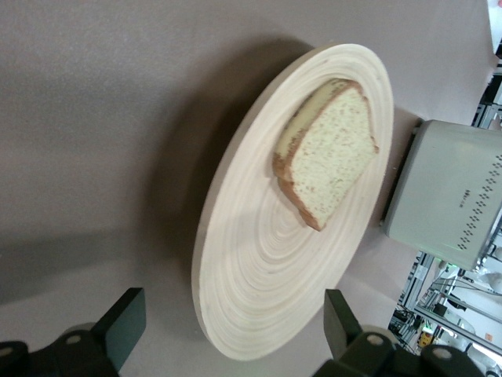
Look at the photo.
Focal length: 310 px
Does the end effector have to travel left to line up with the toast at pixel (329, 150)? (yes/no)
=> no
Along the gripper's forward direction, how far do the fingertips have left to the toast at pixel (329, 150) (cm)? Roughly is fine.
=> 11
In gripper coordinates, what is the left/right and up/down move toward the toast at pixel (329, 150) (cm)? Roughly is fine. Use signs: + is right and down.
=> 8, -9
